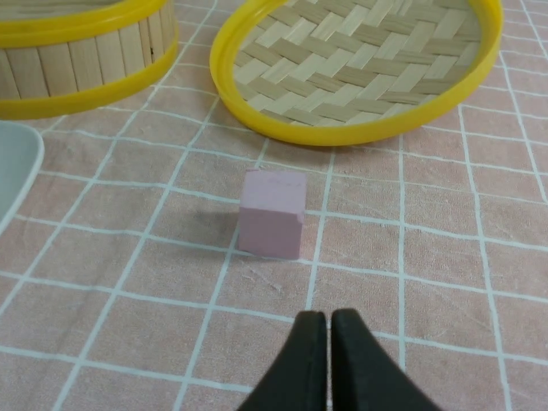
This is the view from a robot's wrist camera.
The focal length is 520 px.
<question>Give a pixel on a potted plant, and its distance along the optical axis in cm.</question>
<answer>potted plant not visible</answer>
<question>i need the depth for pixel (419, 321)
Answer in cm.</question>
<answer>26 cm</answer>
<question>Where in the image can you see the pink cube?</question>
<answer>(272, 213)</answer>
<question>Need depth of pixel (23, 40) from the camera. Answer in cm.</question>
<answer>34 cm</answer>
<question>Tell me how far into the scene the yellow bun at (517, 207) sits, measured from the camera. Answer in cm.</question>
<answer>no yellow bun in view</answer>
